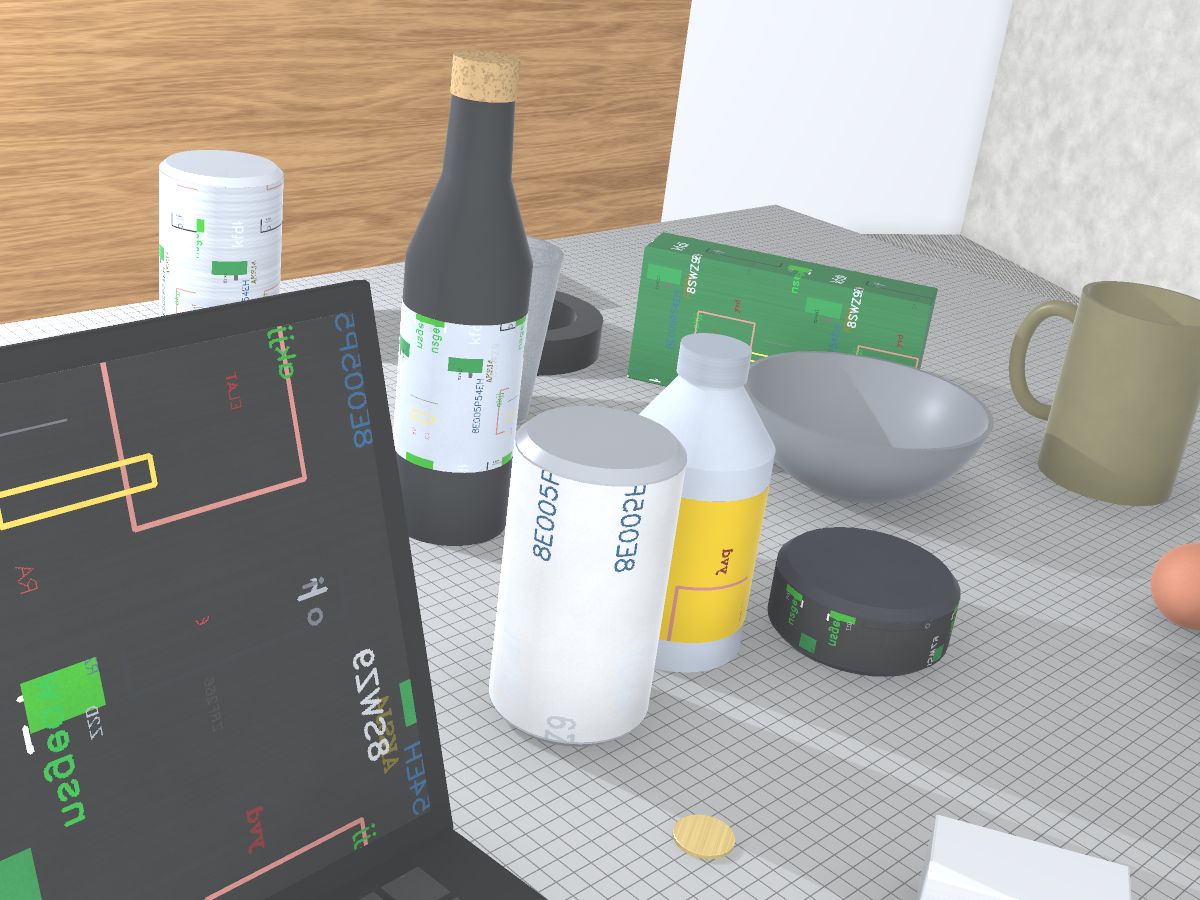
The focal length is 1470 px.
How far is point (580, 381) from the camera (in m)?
0.943
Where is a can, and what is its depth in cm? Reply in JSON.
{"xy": [218, 229], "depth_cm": 88.1}
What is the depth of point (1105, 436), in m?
0.854
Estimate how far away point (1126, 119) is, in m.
4.110
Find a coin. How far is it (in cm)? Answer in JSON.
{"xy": [704, 836], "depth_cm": 53.9}
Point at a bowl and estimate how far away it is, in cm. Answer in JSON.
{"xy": [866, 416], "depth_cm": 89.3}
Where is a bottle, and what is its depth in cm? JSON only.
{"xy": [465, 319], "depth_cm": 67.5}
